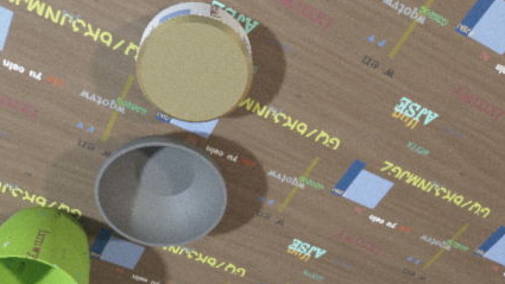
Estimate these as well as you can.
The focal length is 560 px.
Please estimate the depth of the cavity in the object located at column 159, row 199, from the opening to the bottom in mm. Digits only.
37
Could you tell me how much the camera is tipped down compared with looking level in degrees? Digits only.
58
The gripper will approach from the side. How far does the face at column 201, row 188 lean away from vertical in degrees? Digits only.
52
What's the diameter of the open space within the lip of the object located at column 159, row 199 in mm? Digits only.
102
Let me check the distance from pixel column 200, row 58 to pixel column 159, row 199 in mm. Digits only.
155
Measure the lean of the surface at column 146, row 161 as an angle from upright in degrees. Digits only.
89
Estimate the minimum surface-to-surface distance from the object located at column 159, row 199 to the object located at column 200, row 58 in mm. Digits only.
16
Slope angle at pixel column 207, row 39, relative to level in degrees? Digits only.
0
